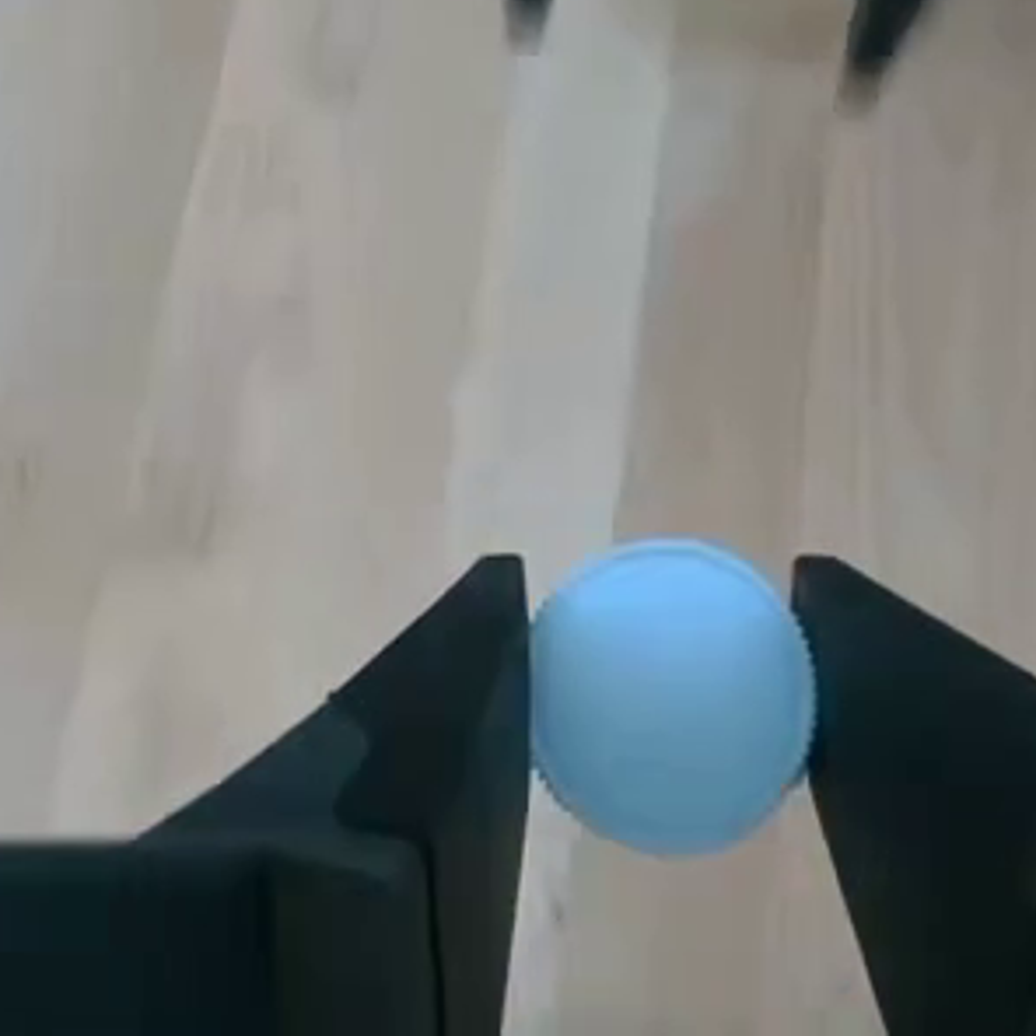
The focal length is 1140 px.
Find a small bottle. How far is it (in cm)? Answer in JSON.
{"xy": [670, 694], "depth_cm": 9.6}
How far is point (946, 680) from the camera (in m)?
0.077
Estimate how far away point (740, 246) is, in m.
0.316
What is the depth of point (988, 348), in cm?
30.0
